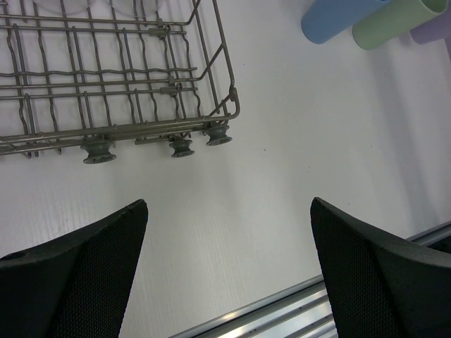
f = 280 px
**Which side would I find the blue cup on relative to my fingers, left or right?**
right

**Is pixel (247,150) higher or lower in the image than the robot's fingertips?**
higher

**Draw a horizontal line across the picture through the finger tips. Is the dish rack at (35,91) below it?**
no

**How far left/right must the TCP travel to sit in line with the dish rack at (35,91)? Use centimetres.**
21.9 cm to the left

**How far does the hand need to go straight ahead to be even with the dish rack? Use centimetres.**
about 18.6 cm

